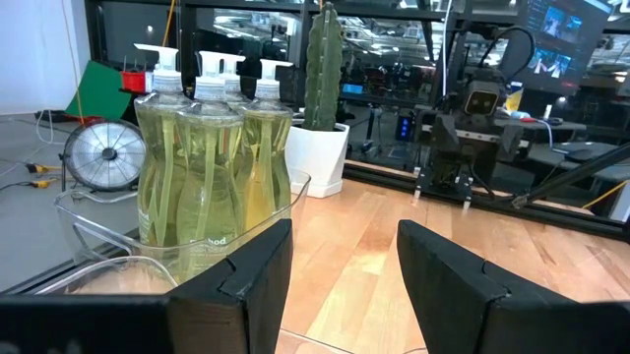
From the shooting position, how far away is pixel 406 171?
34.03 inches

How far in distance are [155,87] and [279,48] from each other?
153.44 inches

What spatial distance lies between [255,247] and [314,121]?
0.574 metres

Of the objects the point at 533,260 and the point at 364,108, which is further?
the point at 364,108

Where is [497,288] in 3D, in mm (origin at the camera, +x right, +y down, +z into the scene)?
(35, 21, 62)

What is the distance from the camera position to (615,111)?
2.986 metres

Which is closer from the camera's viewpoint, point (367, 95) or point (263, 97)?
point (263, 97)

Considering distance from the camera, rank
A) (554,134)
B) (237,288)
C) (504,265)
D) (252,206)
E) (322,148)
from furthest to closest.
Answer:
(554,134) > (322,148) > (504,265) > (252,206) > (237,288)

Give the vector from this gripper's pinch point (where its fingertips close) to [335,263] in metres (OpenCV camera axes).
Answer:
(0.014, 0.097, 0.337)

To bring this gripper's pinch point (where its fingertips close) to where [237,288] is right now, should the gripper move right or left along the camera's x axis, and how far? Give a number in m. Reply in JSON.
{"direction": "left", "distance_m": 0.026}

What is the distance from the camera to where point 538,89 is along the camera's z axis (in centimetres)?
133.5

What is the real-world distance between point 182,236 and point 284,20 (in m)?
4.000

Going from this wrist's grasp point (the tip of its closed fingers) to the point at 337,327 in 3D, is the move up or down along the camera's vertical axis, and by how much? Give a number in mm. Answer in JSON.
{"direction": "down", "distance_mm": 136}

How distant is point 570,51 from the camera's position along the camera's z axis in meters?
1.313

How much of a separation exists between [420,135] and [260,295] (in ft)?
1.816

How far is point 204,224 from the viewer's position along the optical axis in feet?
1.067

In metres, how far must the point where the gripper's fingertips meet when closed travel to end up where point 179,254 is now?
0.270

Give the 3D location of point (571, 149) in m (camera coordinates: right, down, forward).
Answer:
(0.950, -0.113, 1.181)

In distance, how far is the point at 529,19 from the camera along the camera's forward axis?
1146mm

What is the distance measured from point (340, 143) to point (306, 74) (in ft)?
0.522

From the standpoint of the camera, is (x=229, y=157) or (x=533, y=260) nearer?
(x=229, y=157)

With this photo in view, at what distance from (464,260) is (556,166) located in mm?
1183

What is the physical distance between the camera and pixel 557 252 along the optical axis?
55.6cm

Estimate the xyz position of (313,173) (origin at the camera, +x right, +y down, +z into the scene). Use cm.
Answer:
(-0.9, -1.3, 64.9)

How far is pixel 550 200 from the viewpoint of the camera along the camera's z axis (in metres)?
0.812

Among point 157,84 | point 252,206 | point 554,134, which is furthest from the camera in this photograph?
point 554,134

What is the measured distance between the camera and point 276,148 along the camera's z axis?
38.1 centimetres
